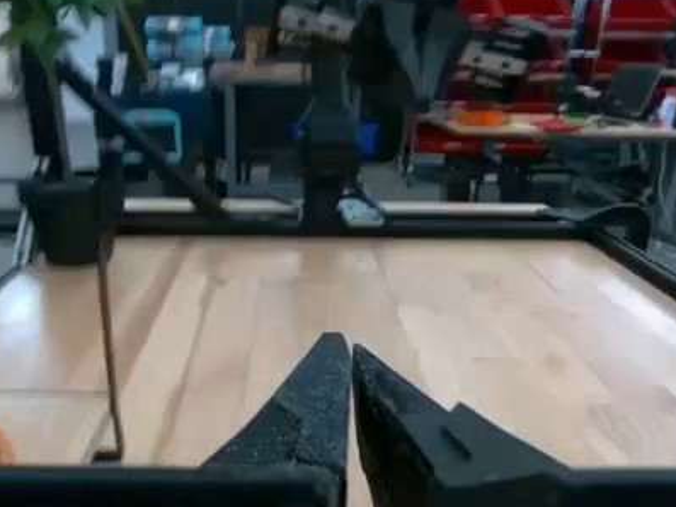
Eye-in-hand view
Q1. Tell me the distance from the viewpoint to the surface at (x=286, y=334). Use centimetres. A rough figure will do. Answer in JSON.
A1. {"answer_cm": 50}

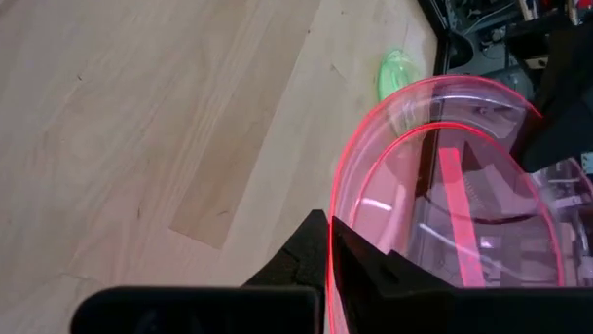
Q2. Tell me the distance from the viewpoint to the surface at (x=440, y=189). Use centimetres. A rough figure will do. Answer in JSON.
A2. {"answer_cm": 14}

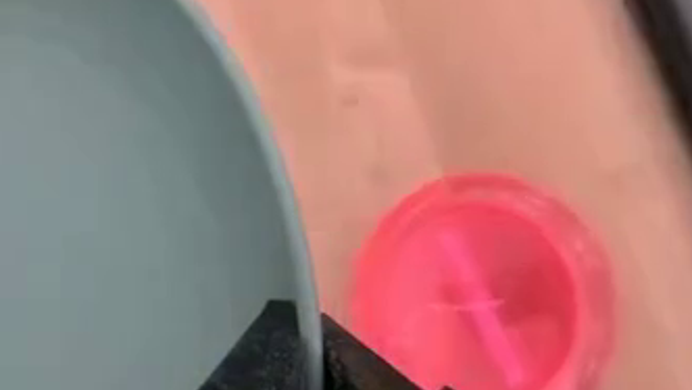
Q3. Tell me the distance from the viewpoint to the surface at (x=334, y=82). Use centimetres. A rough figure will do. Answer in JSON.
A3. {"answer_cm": 43}

